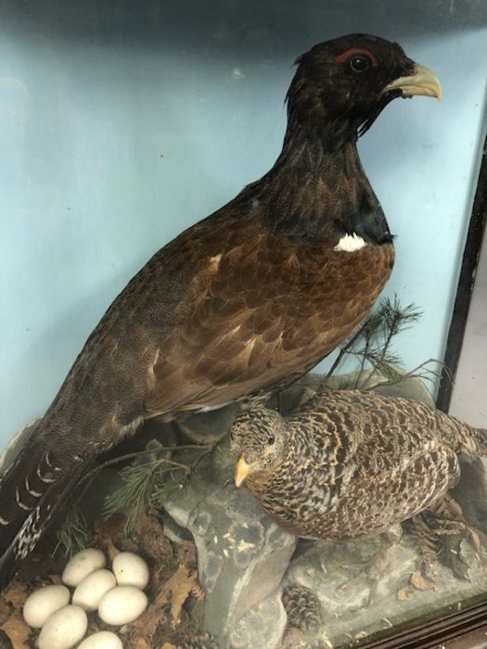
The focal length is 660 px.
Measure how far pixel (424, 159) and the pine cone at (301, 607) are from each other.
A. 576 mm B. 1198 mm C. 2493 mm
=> A.
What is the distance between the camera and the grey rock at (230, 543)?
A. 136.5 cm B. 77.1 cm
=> B.
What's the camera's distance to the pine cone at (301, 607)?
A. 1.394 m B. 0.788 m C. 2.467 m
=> B.
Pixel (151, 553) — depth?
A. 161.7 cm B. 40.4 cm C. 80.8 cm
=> C.
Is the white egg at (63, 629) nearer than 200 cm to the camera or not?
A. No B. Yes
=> B.
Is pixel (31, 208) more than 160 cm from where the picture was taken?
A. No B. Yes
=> A.
